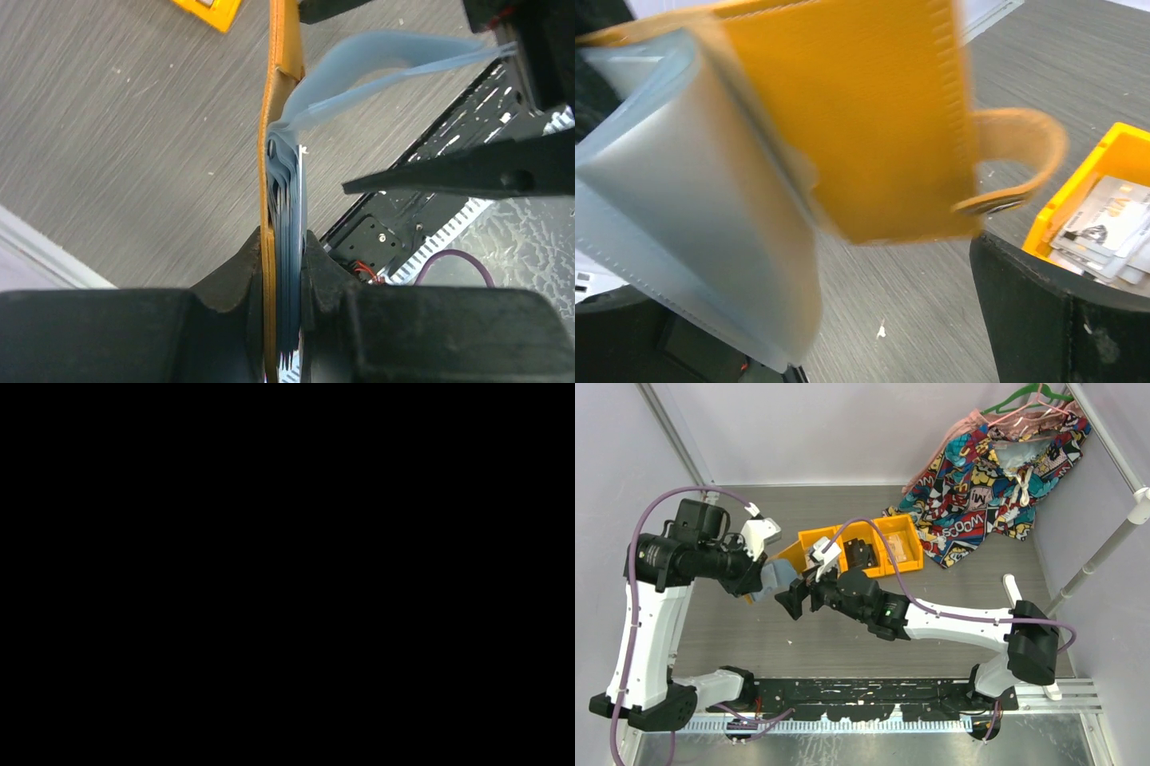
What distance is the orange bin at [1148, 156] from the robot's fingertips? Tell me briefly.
From the fingertips, the distance to the orange bin at [1148, 156] comes to 34.2cm.
